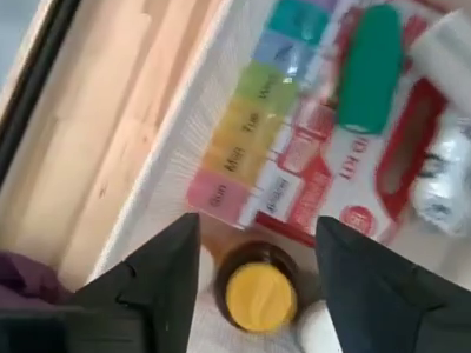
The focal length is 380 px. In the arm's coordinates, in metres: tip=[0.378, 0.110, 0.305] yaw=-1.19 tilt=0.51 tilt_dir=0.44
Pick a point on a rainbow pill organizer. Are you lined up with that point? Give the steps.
Rainbow pill organizer: at (260, 102)
Spot straight below the gripper: (250, 231)
Gap right in the picture: about 0.009 m
Gap up in the picture: about 0.104 m
Picture right, in the arm's axes = (cos(yaw), sin(yaw)) = (cos(-1.19), sin(-1.19)) = (0.372, -0.928)
Picture up, in the arm's axes = (-sin(yaw), cos(yaw)) = (0.928, 0.372)
Move = gap right * picture right + gap up * picture up = 0.009 * (0.372, -0.928) + 0.104 * (0.928, 0.372) = (0.100, 0.030) m
Target = tip + move = (0.378, 0.110) + (0.100, 0.030) = (0.478, 0.140) m
Length of the move = sqrt(0.100^2 + 0.030^2) = 0.104 m
Lined up (within 0.02 m)? 0.104 >= 0.02, so no
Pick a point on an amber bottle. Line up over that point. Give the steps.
Amber bottle: at (259, 293)
Spot straight below the gripper: (250, 231)
Gap right in the picture: about 0.005 m
Gap up in the picture: about -0.044 m
Picture right, in the arm's axes = (cos(yaw), sin(yaw)) = (cos(-1.19), sin(-1.19)) = (0.372, -0.928)
Picture up, in the arm's axes = (-sin(yaw), cos(yaw)) = (0.928, 0.372)
Move = gap right * picture right + gap up * picture up = 0.005 * (0.372, -0.928) + (-0.044) * (0.928, 0.372) = (-0.039, -0.021) m
Target = tip + move = (0.378, 0.110) + (-0.039, -0.021) = (0.339, 0.089) m
Length of the move = sqrt((-0.039)^2 + (-0.021)^2) = 0.044 m
Already lined up (within 0.02 m)? 0.044 >= 0.02, so no
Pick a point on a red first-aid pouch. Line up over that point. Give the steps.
Red first-aid pouch: at (366, 178)
Spot straight below the gripper: (250, 231)
Gap right in the picture: about 0.101 m
Gap up in the picture: about 0.045 m
Picture right, in the arm's axes = (cos(yaw), sin(yaw)) = (cos(-1.19), sin(-1.19)) = (0.372, -0.928)
Picture up, in the arm's axes = (-sin(yaw), cos(yaw)) = (0.928, 0.372)
Move = gap right * picture right + gap up * picture up = 0.101 * (0.372, -0.928) + 0.045 * (0.928, 0.372) = (0.079, -0.077) m
Target = tip + move = (0.378, 0.110) + (0.079, -0.077) = (0.457, 0.033) m
Length of the move = sqrt(0.079^2 + (-0.077)^2) = 0.110 m
Already lined up (within 0.02 m)? 0.110 >= 0.02, so no
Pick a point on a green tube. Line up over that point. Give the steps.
Green tube: at (369, 66)
Spot straight below the gripper: (250, 231)
Gap right in the picture: about 0.099 m
Gap up in the picture: about 0.134 m
Picture right, in the arm's axes = (cos(yaw), sin(yaw)) = (cos(-1.19), sin(-1.19)) = (0.372, -0.928)
Picture up, in the arm's axes = (-sin(yaw), cos(yaw)) = (0.928, 0.372)
Move = gap right * picture right + gap up * picture up = 0.099 * (0.372, -0.928) + 0.134 * (0.928, 0.372) = (0.161, -0.042) m
Target = tip + move = (0.378, 0.110) + (0.161, -0.042) = (0.539, 0.068) m
Length of the move = sqrt(0.161^2 + (-0.042)^2) = 0.166 m
Already lined up (within 0.02 m)? 0.166 >= 0.02, so no
